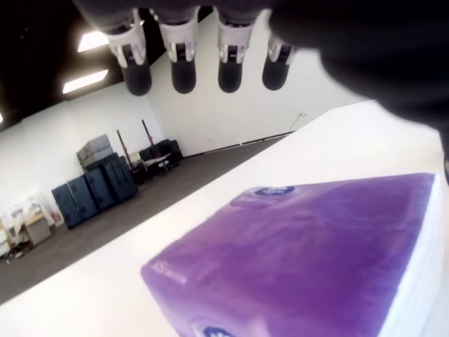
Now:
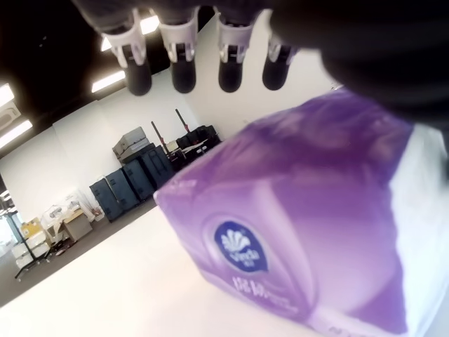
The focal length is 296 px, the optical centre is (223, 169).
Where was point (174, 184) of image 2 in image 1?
[159, 269]
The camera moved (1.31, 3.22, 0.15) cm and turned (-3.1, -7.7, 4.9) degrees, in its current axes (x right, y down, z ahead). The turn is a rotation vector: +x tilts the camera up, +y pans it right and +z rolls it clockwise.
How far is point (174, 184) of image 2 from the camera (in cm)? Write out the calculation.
Match in image 1: (159, 269)
Lens distortion: too large to triangulate
Estimated depth: about 12.5 cm
